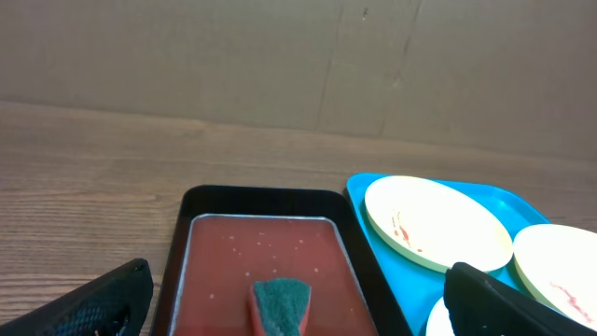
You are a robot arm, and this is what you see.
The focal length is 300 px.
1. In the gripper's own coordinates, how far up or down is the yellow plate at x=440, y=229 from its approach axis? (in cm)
down by 18.0 cm
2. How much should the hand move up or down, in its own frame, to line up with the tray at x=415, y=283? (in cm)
down by 17.9 cm
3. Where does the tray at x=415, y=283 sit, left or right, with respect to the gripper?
right
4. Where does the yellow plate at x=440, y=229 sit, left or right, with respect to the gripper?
right
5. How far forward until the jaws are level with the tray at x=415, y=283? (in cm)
roughly 16.5 cm
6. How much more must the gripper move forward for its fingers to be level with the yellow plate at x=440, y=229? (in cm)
roughly 26.0 cm
